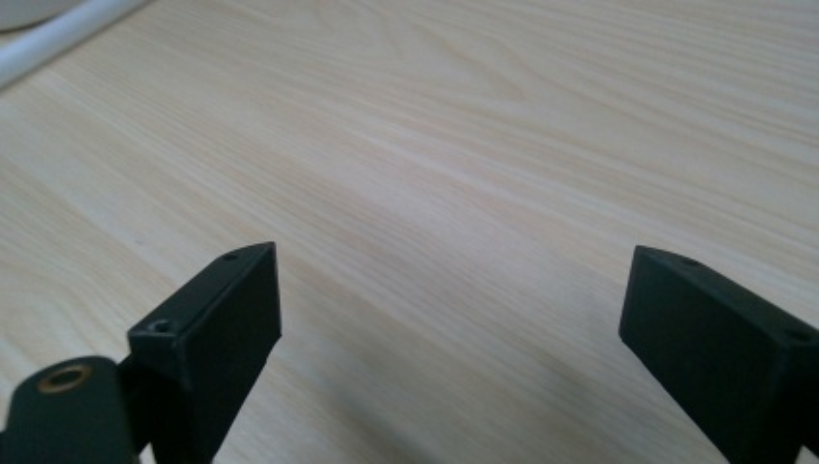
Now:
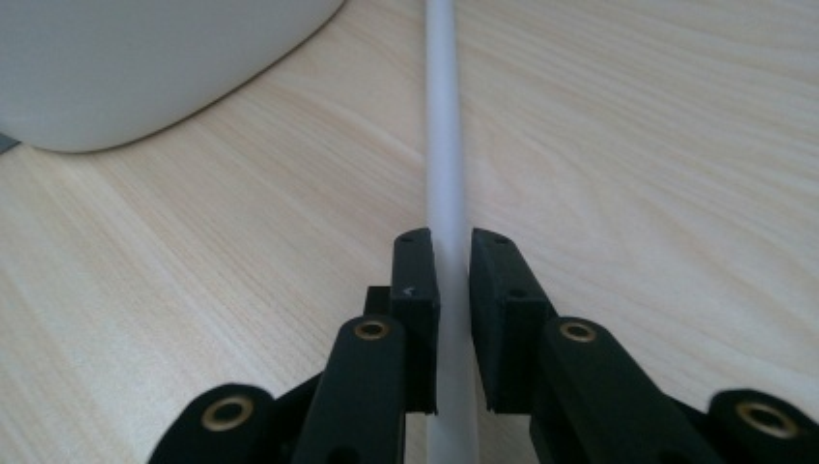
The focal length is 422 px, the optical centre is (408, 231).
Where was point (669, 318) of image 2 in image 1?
[422, 83]
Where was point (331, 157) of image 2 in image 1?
[200, 22]
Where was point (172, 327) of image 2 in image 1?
[77, 125]
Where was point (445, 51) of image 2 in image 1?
out of view
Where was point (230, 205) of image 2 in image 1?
[122, 56]
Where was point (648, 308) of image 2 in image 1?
[409, 80]
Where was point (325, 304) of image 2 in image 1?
[190, 101]
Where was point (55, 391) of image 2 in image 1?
out of view
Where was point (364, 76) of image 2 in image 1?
out of view
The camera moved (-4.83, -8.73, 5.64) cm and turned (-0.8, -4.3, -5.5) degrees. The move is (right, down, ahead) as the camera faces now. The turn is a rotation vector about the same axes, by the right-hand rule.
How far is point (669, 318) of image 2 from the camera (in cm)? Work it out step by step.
In image 1: (422, 83)
Lens distortion: small
Corrected for the turn = (422, 83) rotated by (0.8, 4.3, 5.5) degrees = (469, 79)
Shift in y = 79 − 318 = -239 px
Pixels from centre = 79 − 231 = -152 px
Depth = (focal length × move down − pixels from centre × move ahead) ÷ shift = (422 × (-8.73) − (-152) × 5.64) ÷ (-239) = (-3684.06 − (-857.28)) ÷ (-239) = -2826.78 ÷ (-239) = 11.8 cm
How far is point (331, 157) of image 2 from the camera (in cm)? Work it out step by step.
In image 1: (200, 22)
Lens distortion: small
Corrected for the turn = (200, 22) rotated by (0.8, 4.3, 5.5) degrees = (257, 4)
Shift in y = 4 − 157 = -153 px
Pixels from centre = 4 − 231 = -227 px
Depth = (focal length × move down − pixels from centre × move ahead) ÷ shift = (422 × (-8.73) − (-227) × 5.64) ÷ (-153) = (-3684.06 − (-1280.28)) ÷ (-153) = -2403.78 ÷ (-153) = 15.7 cm
